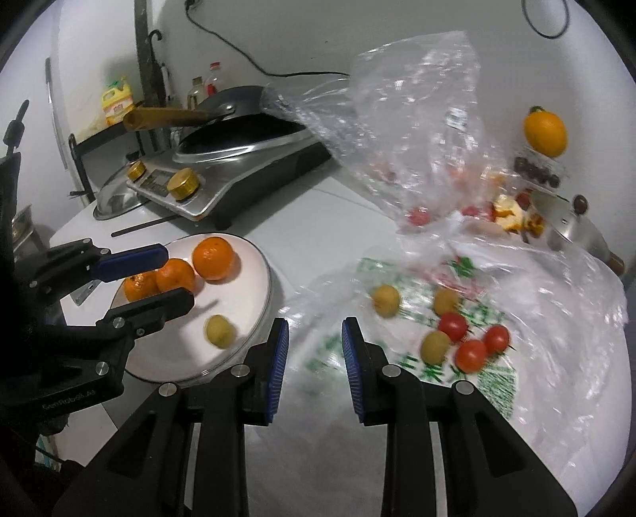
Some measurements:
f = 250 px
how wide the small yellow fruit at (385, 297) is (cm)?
2.4cm

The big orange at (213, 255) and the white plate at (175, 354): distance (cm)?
10.0cm

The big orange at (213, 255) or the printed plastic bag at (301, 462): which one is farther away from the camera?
The big orange

